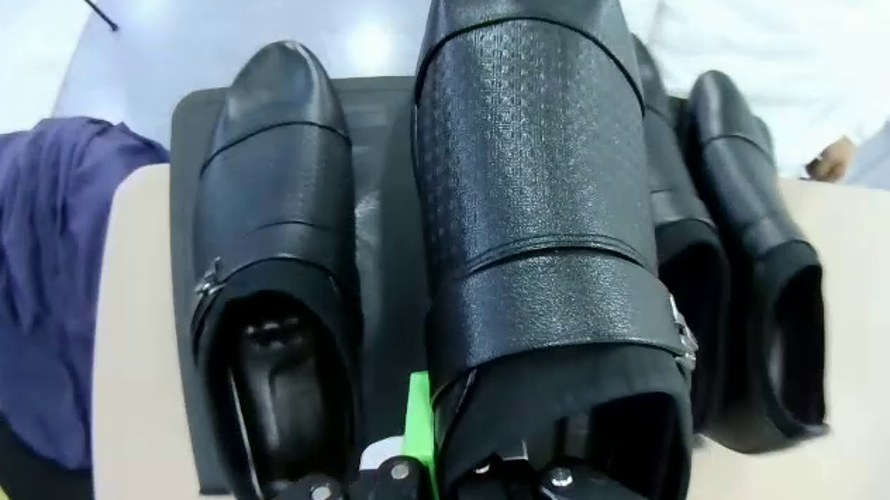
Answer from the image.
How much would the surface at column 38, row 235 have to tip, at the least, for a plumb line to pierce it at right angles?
39 degrees

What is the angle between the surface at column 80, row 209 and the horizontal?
25 degrees

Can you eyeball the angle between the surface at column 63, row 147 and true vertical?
84 degrees

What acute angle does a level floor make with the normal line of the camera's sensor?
68 degrees

